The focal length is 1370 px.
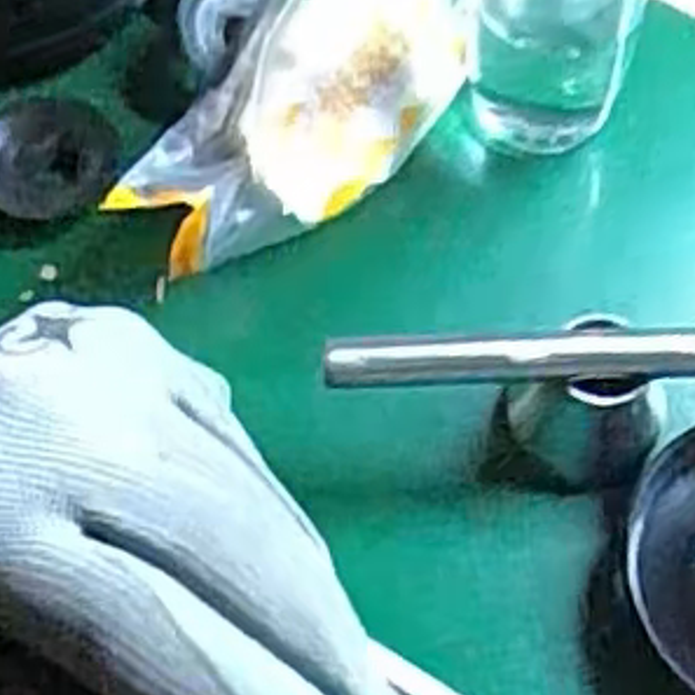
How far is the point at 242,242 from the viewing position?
0.56 meters

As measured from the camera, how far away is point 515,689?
20.40 inches

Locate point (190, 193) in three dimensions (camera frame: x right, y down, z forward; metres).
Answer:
(-0.059, -0.058, 0.523)

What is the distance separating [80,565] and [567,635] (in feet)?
1.07

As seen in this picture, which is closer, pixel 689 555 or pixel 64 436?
pixel 64 436

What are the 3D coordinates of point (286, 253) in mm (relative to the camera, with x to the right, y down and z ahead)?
(-26, -41, 603)

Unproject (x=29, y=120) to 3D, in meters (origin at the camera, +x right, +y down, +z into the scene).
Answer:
(-0.134, -0.096, 0.587)

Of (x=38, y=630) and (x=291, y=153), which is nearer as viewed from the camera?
(x=38, y=630)

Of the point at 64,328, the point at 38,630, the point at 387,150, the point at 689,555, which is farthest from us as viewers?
the point at 387,150

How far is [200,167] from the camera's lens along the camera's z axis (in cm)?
54.4

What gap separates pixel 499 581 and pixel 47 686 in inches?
12.82

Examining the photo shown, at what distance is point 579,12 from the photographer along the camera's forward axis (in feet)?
1.75

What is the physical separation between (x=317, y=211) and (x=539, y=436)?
5.07 inches

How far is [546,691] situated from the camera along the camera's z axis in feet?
1.69

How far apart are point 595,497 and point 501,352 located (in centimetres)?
7.8

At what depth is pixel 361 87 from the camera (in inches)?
22.81

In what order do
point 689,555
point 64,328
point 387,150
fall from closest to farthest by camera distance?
point 64,328 < point 689,555 < point 387,150

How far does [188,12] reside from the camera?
1.975 ft

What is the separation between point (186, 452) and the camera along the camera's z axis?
257 millimetres

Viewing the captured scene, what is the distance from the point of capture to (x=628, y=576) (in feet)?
1.70

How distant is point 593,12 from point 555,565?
8.49 inches

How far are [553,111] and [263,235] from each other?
14.1 centimetres

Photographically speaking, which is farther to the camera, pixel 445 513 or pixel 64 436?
pixel 445 513
